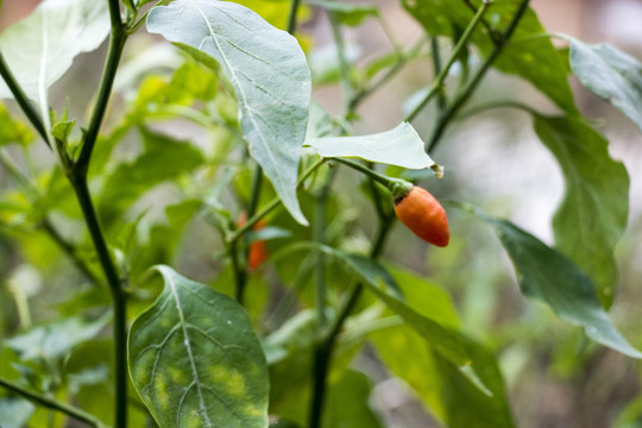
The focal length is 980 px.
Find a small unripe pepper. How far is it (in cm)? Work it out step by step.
Position in the image: (423, 216)
Edge pixels: (406, 195), (447, 244)
Size in pixels = √((447 - 406)² + (244 - 195)²) = 64 px
Actual size ≈ 2.0 cm
Depth = focal length × actual size / size in pixels = 980 × 2.0 / 64 = 30.6 cm
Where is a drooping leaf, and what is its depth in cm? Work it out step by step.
Position in the image: (587, 200)
Edge pixels: (571, 119), (609, 304)
Size in pixels = √((609 - 571)² + (304 - 119)²) = 189 px
Actual size ≈ 8.0 cm
Depth = focal length × actual size / size in pixels = 980 × 8.0 / 189 = 41.5 cm
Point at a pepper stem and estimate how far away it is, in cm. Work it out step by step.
Position in the image: (381, 178)
Edge pixels: (332, 158), (409, 192)
Size in pixels = √((409 - 332)² + (192 - 158)²) = 84 px
Actual size ≈ 2.6 cm
Depth = focal length × actual size / size in pixels = 980 × 2.6 / 84 = 30.3 cm
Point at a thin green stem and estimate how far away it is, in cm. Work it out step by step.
Position in the image: (104, 86)
Edge pixels: (83, 174), (118, 1)
Size in pixels = √((118 - 83)² + (174 - 1)²) = 177 px
Actual size ≈ 5.5 cm
Depth = focal length × actual size / size in pixels = 980 × 5.5 / 177 = 30.5 cm
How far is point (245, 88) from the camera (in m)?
0.270
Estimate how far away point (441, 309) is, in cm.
47.6
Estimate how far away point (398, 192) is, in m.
0.304
